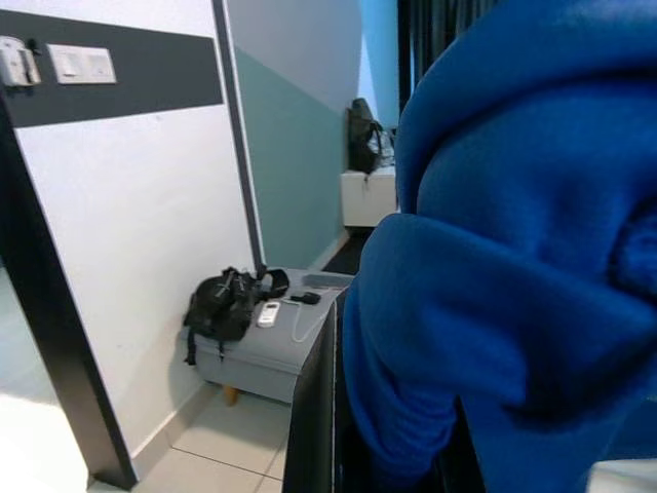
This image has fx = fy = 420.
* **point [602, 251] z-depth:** 59 millimetres.
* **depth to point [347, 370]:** 69 millimetres.
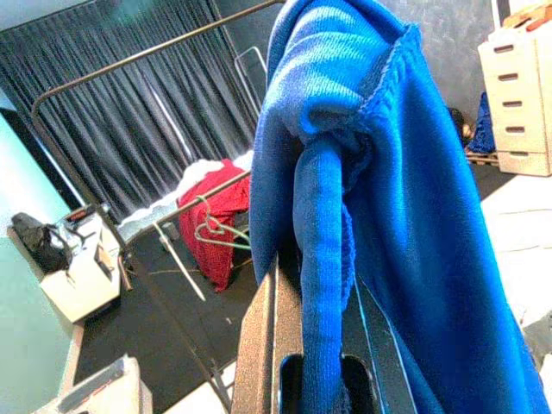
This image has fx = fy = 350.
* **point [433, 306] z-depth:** 95 millimetres.
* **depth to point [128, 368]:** 1097 millimetres.
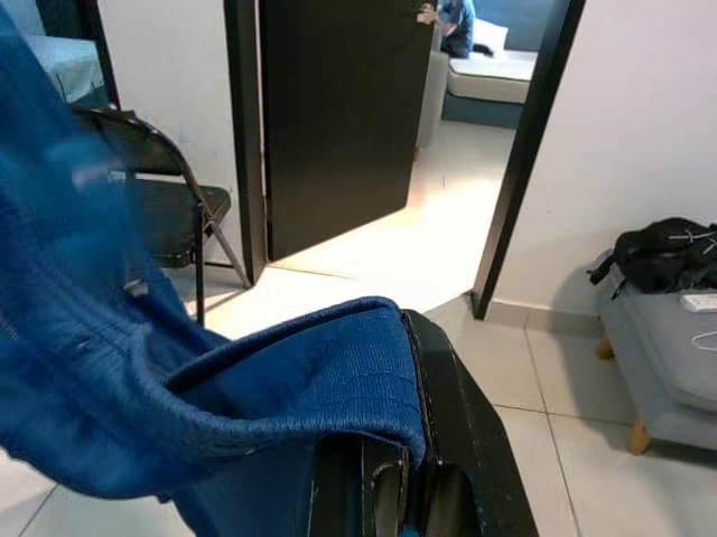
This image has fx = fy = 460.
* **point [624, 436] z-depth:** 1026 millimetres.
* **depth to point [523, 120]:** 1124 millimetres.
